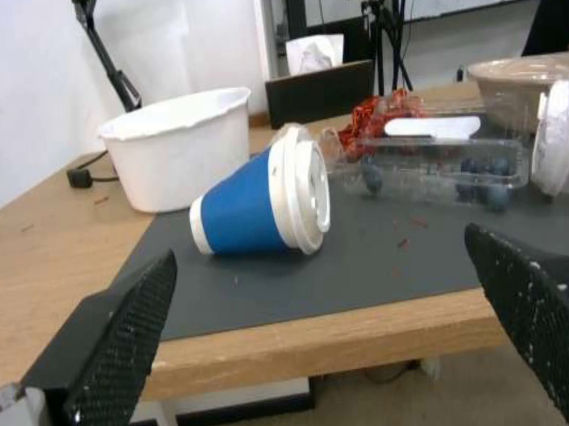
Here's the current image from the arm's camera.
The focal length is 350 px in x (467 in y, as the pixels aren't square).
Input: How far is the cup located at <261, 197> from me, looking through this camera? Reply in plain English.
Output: 29.2 cm or so.
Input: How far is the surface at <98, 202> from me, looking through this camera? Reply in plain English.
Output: 57.5 cm or so.
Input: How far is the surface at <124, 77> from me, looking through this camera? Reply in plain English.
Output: 70.4 cm or so.
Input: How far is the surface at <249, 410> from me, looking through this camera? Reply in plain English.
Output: 122.0 cm or so.
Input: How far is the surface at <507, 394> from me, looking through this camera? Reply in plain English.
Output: 113.1 cm or so.
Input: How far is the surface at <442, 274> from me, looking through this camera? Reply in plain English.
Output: 26.9 cm or so.
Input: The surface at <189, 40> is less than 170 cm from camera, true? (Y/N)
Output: Y
